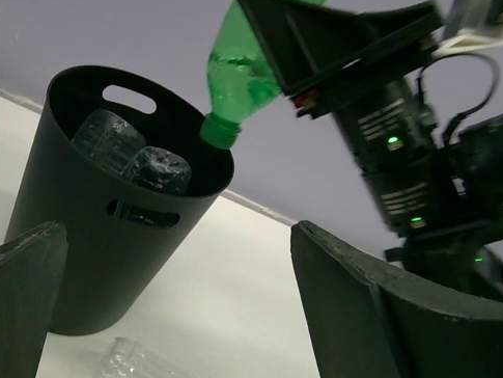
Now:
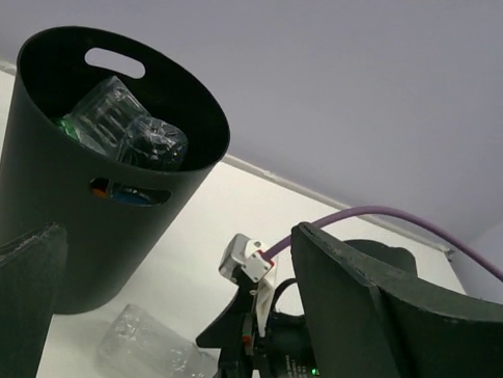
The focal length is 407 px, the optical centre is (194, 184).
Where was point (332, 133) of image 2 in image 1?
[329, 172]
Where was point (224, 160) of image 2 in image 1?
[226, 194]
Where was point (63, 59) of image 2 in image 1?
[83, 94]
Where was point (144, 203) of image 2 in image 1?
[152, 226]
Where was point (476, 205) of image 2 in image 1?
hidden
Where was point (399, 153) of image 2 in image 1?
hidden
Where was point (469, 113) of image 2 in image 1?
hidden
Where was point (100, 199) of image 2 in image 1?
[113, 220]
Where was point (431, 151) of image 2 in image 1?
hidden
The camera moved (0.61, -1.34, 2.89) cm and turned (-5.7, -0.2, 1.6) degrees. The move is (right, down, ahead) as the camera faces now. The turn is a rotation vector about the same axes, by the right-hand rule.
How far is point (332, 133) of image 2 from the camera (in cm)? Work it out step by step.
Same point in image 1: (329, 172)
Lens distortion: small
Without the rotation = (329, 172) rotated by (5.7, 0.2, -1.6) degrees = (331, 127)
Shift in y = 127 − 133 = -6 px, too small to triangulate
Depth by eye ≈ 78.7 cm
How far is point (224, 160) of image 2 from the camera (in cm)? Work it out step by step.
Same point in image 1: (226, 194)
Lens distortion: small
Without the rotation = (226, 194) rotated by (5.7, 0.2, -1.6) degrees = (227, 153)
Shift in y = 153 − 160 = -7 px, too small to triangulate
Depth by eye ≈ 81.1 cm
